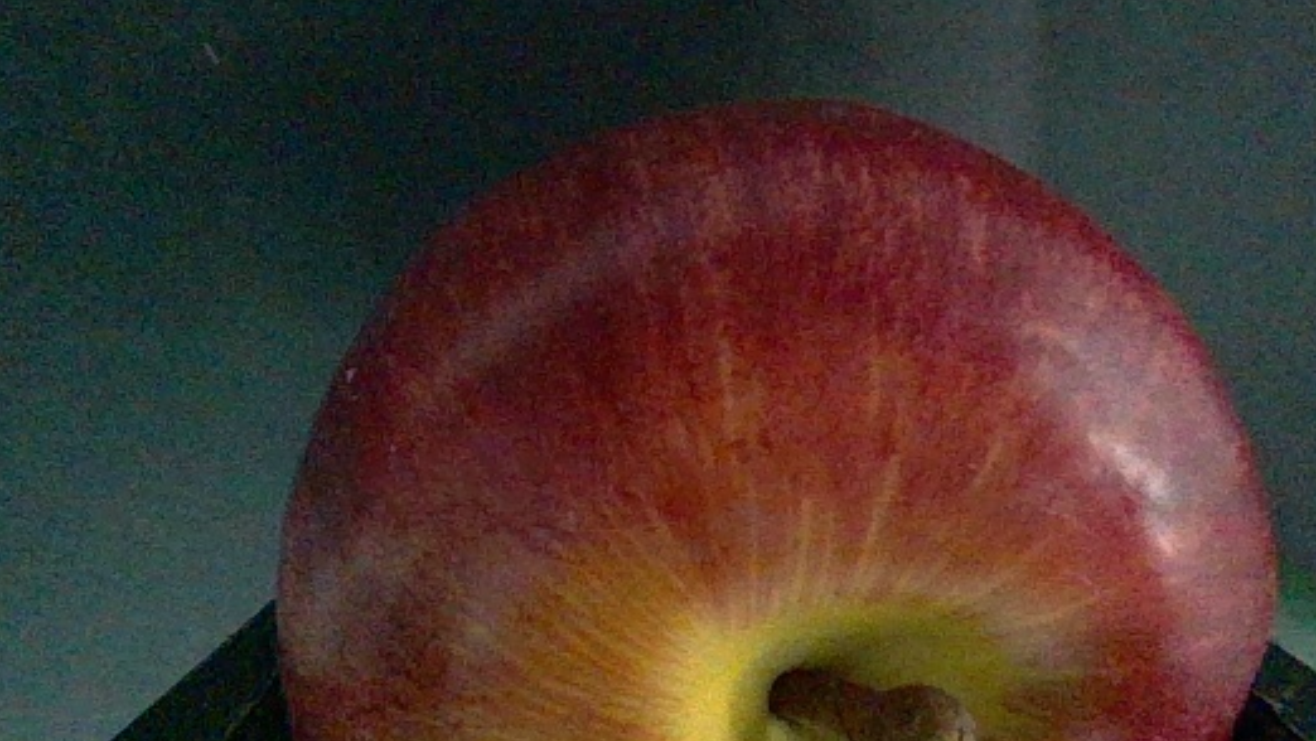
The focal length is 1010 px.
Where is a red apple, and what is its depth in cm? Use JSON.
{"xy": [772, 558], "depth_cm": 6.3}
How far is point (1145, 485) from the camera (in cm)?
6.6
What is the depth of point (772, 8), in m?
0.182
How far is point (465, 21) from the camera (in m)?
0.176
